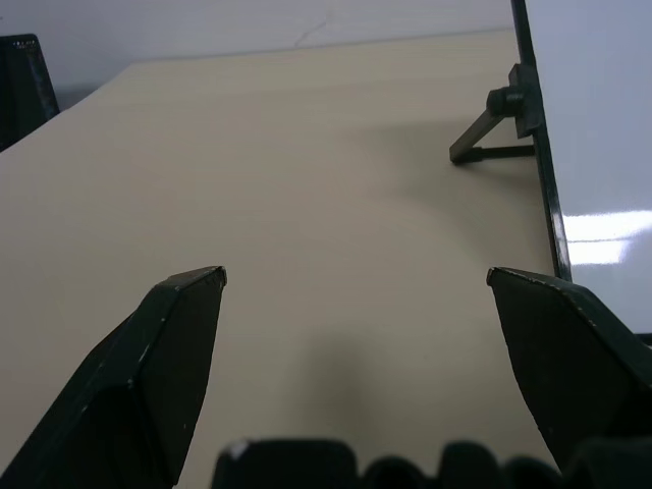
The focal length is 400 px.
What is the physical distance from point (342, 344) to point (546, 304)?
3.47 inches

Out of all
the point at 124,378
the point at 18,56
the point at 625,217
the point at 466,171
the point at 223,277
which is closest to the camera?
the point at 124,378

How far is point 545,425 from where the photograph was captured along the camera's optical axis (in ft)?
0.254

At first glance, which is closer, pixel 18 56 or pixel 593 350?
pixel 593 350

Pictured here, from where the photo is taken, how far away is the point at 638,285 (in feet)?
0.499

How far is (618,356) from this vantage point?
0.062 m

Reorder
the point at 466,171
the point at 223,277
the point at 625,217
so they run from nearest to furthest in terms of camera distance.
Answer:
the point at 223,277 → the point at 625,217 → the point at 466,171

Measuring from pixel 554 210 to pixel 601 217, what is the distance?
1.8 centimetres

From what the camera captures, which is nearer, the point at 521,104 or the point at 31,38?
the point at 521,104

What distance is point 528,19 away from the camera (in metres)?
0.183

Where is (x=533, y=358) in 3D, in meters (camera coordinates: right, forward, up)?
(0.043, 0.082, -0.023)

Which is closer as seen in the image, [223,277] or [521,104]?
[223,277]

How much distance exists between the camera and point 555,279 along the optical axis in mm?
82

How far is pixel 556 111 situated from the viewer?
17.2 centimetres

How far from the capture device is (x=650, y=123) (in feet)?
0.545

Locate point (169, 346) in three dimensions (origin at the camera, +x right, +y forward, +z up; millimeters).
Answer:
(-26, 67, -17)

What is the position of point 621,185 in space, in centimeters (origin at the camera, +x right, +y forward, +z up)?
(12.0, 16.1, 2.5)

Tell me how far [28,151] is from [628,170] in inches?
17.29

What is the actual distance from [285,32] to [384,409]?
1.804 feet

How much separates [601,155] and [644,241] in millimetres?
39

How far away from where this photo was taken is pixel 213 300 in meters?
0.094

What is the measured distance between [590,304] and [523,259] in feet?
0.420

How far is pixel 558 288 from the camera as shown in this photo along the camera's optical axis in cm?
7.5
